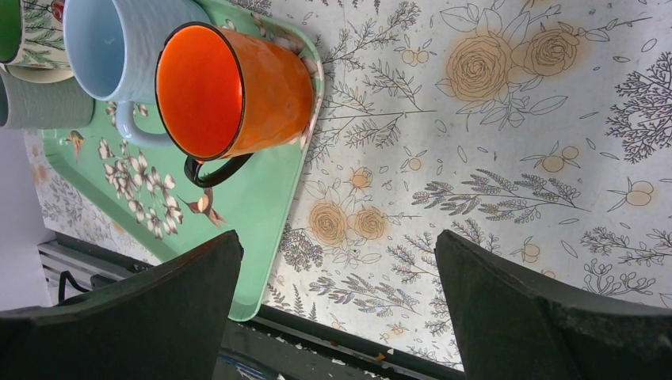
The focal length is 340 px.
**Question:** If the pale blue mug seen at (122, 20) is pushed straight away from the glossy orange mug seen at (262, 82), which way does the pale blue mug seen at (122, 20) slide in the image, left or right?
**Answer:** left

**Question:** A pointer held at the glossy orange mug seen at (262, 82) should indicate the pale blue mug seen at (122, 20). Which way in the image does it aim horizontally, left or right?
**Answer:** left

**Question:** Scanning the photo bottom row first and moving up, which gets encountered later, the glossy orange mug seen at (262, 82) or the pale blue mug seen at (122, 20)?
**Answer:** the pale blue mug

